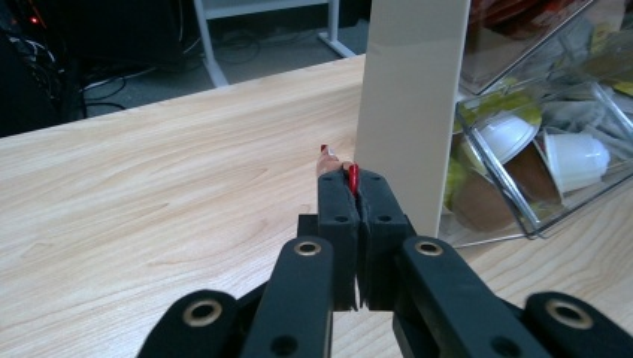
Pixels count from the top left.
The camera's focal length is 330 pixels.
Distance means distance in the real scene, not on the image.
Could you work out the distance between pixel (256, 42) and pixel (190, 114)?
180 centimeters
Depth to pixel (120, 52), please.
154 centimeters
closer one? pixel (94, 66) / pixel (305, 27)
Pixel (94, 66)
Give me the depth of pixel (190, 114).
39 centimeters
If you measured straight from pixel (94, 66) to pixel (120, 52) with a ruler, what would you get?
26 centimeters
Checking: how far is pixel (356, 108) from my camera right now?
41 centimeters
